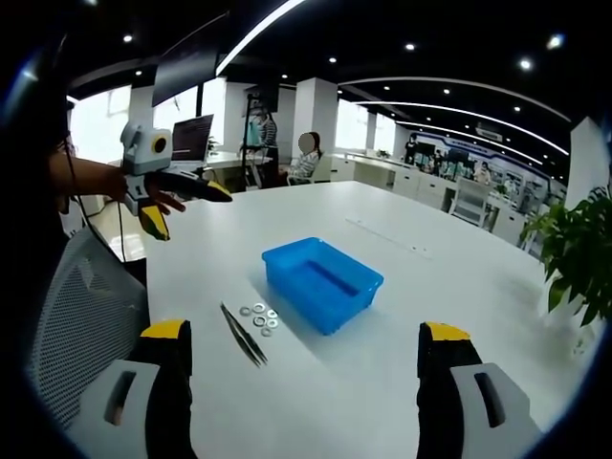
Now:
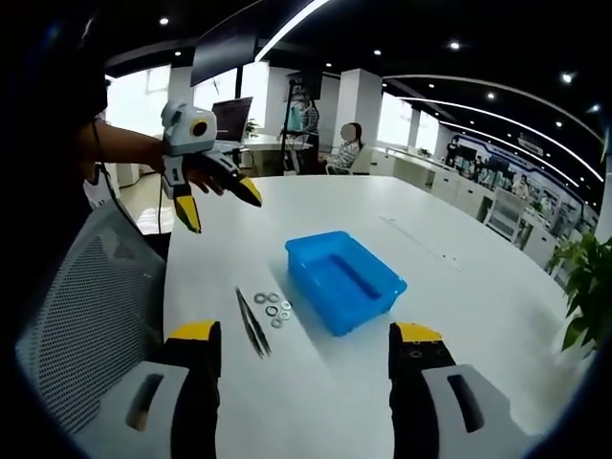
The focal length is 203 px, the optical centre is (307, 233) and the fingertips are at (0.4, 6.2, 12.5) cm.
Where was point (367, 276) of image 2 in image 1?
[344, 276]
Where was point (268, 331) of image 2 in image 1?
[260, 341]
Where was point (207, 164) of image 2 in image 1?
[169, 178]
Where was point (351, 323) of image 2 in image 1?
[338, 321]
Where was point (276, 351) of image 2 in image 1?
[271, 359]
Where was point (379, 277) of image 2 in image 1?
[355, 275]
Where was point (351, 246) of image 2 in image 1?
[324, 250]
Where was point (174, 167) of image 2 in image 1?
[137, 185]
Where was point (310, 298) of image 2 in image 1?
[294, 304]
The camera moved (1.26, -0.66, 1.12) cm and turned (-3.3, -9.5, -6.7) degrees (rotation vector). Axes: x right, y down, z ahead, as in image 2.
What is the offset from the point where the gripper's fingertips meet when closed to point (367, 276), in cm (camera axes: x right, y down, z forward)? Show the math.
Match in image 1: (344, 276)
Lens distortion: small
Corrected for the turn = (344, 276) rotated by (3.3, 9.5, 6.7) degrees = (375, 272)
Shift in x = 375 − 367 = 8 px, too small to triangulate
Depth ≈ 32.6 cm
Right of the camera ≈ 10.1 cm
Down from the camera ≈ 7.3 cm
From the fingertips = (right, down, depth) − fingertips = (10.1, 7.3, 32.6) − (0.4, 6.2, 12.5) = (9.7, 1.1, 20.1) cm
Between the fingers? no
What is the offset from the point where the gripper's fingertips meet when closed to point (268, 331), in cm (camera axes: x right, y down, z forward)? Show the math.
Match in image 1: (260, 341)
Lens distortion: too large to triangulate
Depth ≈ 23.5 cm
Right of the camera ≈ -5.0 cm
Down from the camera ≈ 12.6 cm
From the fingertips = (right, down, depth) − fingertips = (-5.0, 12.6, 23.5) − (0.4, 6.2, 12.5) = (-5.4, 6.4, 11.0) cm
Between the fingers? no
